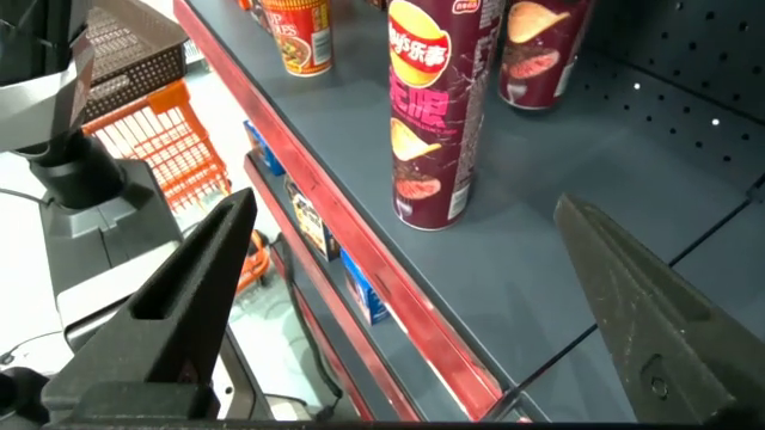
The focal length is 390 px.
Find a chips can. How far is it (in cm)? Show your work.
Location: (299, 29)
Endpoints: (275, 38), (330, 38)
Apparent size = 330 - 275 = 55 px
True size ≈ 6.5 cm
Distance from the camera = focal length · true size / apparent size = 390 · 6.5 / 55 = 46.1 cm
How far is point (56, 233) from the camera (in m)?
0.502
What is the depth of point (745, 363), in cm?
6.7
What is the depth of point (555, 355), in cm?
26.7
